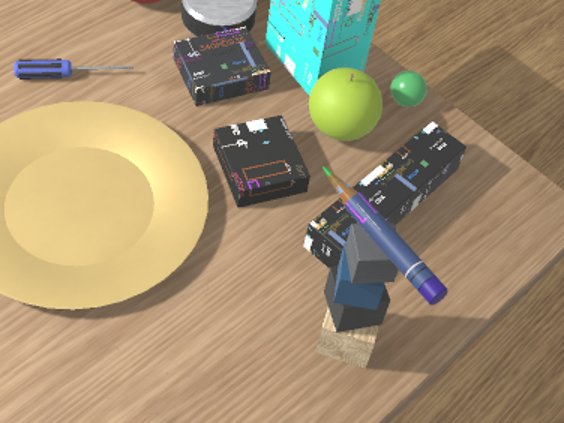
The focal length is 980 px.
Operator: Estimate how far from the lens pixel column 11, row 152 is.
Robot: 97.2 centimetres
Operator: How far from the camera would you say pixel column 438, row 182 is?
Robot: 100.4 centimetres
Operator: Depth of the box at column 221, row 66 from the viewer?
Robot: 104.5 centimetres
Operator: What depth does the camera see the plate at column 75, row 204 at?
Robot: 95.1 centimetres
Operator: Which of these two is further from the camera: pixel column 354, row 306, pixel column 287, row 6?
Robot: Pixel column 287, row 6
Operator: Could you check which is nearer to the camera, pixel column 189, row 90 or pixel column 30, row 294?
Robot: Pixel column 30, row 294
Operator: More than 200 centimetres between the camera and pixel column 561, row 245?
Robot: No
